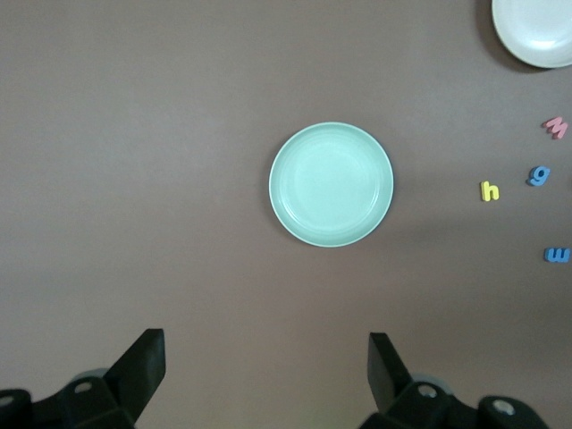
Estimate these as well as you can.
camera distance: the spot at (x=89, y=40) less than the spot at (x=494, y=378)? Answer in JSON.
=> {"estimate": true}
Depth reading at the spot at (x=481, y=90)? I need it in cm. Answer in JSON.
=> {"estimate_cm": 55.5}
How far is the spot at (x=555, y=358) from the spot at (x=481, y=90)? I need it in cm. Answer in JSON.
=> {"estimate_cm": 50.6}
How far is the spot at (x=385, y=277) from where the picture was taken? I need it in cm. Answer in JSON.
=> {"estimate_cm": 60.8}
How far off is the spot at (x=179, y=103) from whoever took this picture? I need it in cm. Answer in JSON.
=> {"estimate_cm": 55.6}
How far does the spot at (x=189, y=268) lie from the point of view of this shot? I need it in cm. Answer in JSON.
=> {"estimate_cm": 60.4}
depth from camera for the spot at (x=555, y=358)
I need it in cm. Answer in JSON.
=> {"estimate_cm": 63.5}
